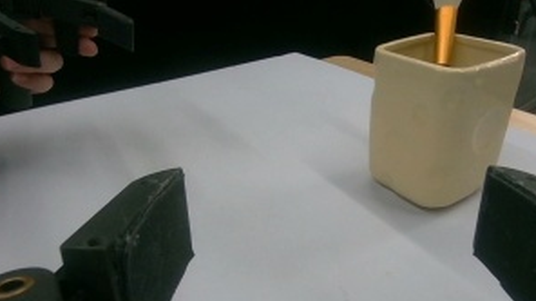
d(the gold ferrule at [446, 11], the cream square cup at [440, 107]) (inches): 4.1
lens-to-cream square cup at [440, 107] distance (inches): 9.9
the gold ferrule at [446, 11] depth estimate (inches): 12.0
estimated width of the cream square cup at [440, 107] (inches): 3.9
